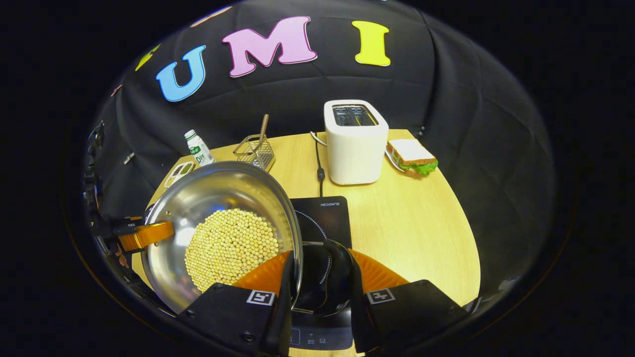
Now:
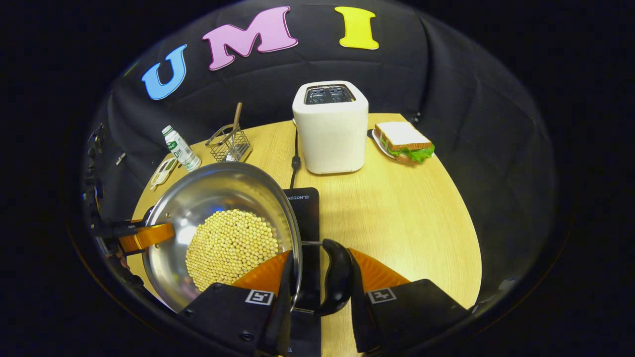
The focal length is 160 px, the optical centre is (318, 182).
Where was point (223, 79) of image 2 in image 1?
[244, 86]
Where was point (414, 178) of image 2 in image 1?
[421, 190]
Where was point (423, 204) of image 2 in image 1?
[428, 211]
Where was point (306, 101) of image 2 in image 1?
[336, 122]
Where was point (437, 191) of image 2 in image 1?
[439, 201]
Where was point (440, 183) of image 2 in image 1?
[442, 193]
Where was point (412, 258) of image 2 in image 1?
[419, 255]
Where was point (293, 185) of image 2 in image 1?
[318, 194]
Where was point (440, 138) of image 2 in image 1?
[442, 152]
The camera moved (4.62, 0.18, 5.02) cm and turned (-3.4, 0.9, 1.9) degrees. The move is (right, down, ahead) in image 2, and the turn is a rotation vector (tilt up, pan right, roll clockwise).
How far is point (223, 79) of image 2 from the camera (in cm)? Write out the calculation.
Match in image 1: (244, 86)
Lens distortion: too large to triangulate
Estimated depth ≈ 44.8 cm
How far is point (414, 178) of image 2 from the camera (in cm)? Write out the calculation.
Match in image 1: (421, 190)
Lens distortion: too large to triangulate
Estimated depth ≈ 29.4 cm
